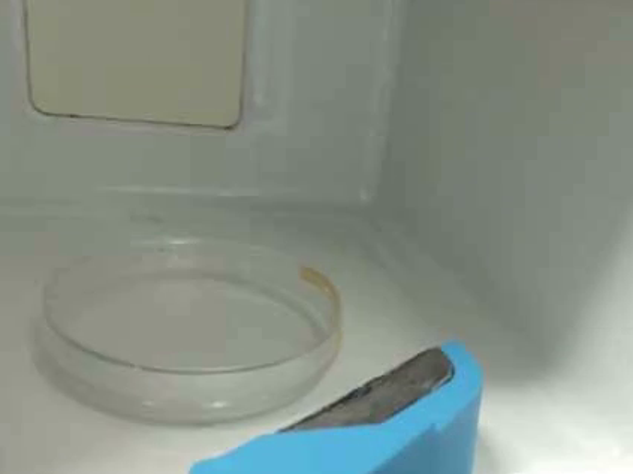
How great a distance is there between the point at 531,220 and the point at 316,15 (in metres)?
0.166

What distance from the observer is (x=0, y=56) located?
12.92 inches

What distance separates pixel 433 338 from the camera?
0.268 meters

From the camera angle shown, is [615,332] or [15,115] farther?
[15,115]

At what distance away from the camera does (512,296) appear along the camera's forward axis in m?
0.266

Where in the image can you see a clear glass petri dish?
(181, 395)

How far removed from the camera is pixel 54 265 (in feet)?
0.978

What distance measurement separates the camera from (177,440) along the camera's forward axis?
7.97 inches

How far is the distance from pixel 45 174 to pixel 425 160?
0.190m

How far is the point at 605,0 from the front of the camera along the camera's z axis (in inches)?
8.92

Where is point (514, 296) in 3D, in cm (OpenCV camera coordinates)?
(7.9, 2.4, 26.5)

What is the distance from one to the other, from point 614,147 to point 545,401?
0.090 metres

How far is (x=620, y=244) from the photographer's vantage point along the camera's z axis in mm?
211

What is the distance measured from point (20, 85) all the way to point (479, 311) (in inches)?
9.35

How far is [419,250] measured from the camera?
13.59 inches

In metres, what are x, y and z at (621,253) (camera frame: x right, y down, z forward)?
(0.098, 0.005, 0.210)
